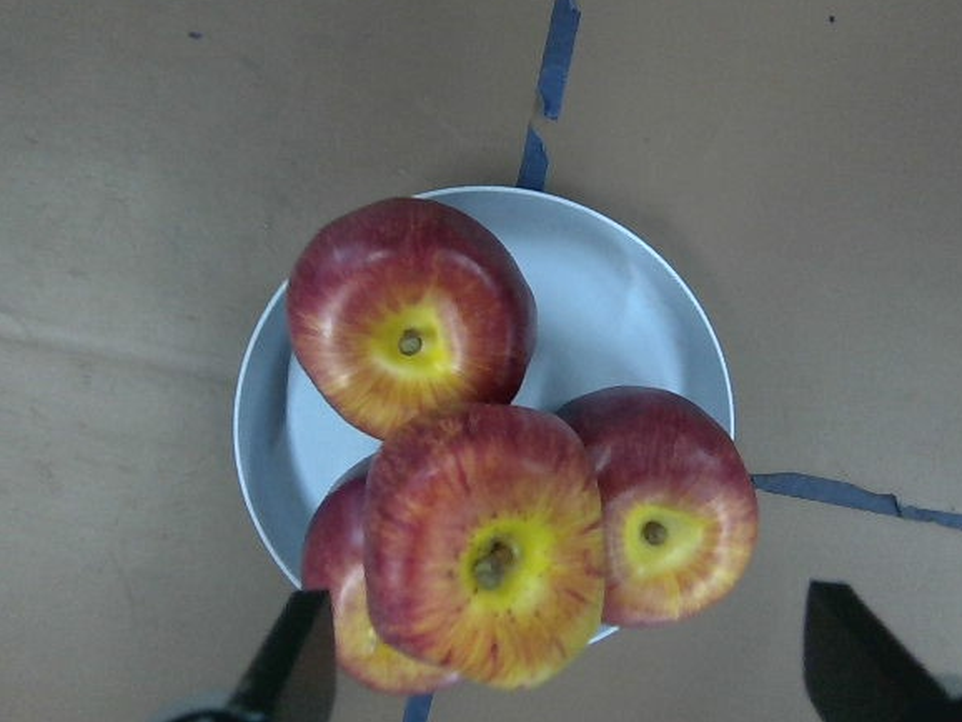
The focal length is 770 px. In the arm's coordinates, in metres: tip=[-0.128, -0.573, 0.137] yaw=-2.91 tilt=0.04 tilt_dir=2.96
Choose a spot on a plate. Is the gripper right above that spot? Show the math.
Plate: at (621, 323)
Going straight down, the gripper lands at: (557, 568)
Offset right in the picture ≈ 0.036 m
Offset up in the picture ≈ 0.043 m
Picture right, in the arm's axes = (cos(yaw), sin(yaw)) = (cos(-2.91), sin(-2.91)) = (-0.973, -0.230)
Picture up, in the arm's axes = (-sin(yaw), cos(yaw)) = (0.230, -0.973)
Move = offset right × picture right + offset up × picture up = 0.036 × (-0.973, -0.230) + 0.043 × (0.230, -0.973) = (-0.025, -0.050) m
New position = tip + move = (-0.128, -0.573) + (-0.025, -0.050) = (-0.153, -0.623) m
Length of the move = √((-0.025)² + (-0.050)²) = 0.056 m
Lined up (within 0.02 m)? 0.056 ≥ 0.02, so no
